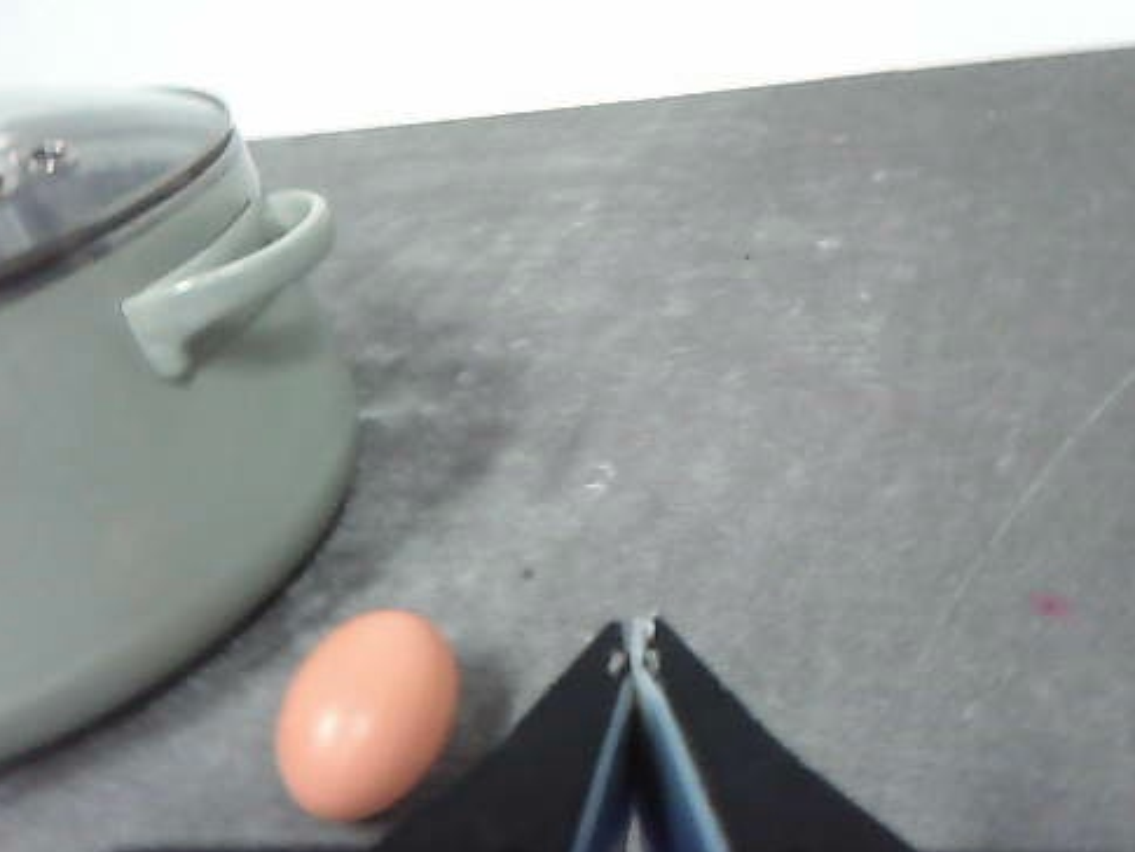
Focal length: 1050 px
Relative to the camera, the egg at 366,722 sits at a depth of 264 millimetres.
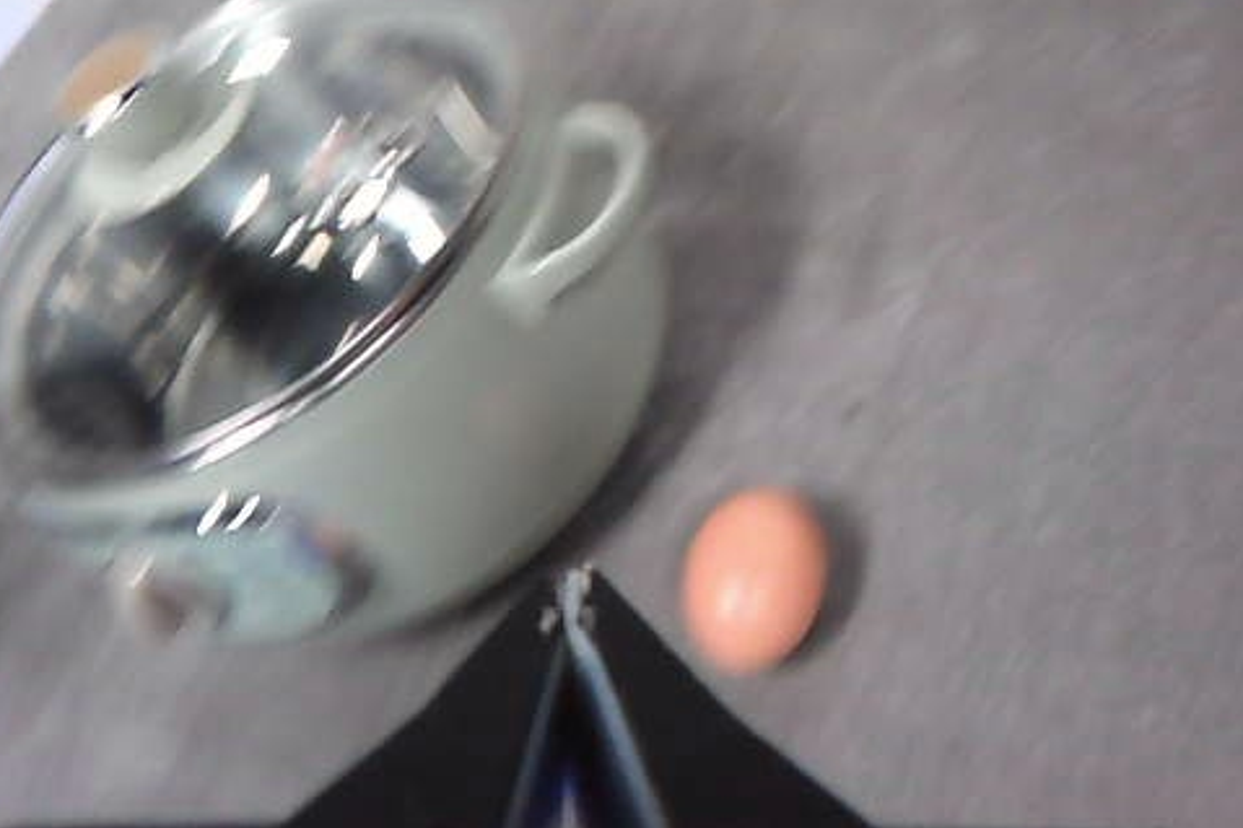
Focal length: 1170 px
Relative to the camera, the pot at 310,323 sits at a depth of 541 millimetres.
